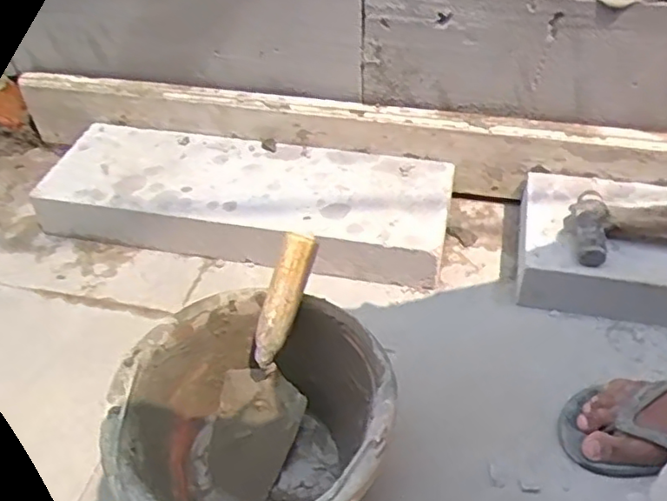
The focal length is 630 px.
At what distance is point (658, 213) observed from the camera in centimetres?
77.9

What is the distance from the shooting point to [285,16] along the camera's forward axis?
2.769ft

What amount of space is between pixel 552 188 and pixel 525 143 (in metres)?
0.08

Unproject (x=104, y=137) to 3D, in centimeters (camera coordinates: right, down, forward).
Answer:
(-36.8, -18.1, 102.1)

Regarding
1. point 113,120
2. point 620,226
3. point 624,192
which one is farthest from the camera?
point 113,120

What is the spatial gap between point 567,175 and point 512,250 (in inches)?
5.32

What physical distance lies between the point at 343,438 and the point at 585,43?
0.57 m

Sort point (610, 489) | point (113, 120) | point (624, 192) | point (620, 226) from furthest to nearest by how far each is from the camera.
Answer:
point (113, 120) > point (624, 192) > point (620, 226) > point (610, 489)

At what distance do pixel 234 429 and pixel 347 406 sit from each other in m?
0.12

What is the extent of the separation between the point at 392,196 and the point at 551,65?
270mm

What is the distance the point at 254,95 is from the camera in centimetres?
95.8

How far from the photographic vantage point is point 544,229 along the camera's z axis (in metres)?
0.84

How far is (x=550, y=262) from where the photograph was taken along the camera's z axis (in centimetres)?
79.4

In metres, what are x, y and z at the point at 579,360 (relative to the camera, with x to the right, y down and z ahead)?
(0.304, 0.135, 0.782)

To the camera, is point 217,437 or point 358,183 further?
point 358,183

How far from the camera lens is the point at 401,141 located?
0.93 meters

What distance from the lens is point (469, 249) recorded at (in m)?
0.91

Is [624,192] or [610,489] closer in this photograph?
[610,489]

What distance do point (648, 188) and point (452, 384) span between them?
39.5 cm

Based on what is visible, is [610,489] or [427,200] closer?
[610,489]

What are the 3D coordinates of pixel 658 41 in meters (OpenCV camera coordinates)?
(0.404, -0.260, 0.788)

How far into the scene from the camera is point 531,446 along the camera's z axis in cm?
70.6

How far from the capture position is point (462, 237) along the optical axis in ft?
3.03
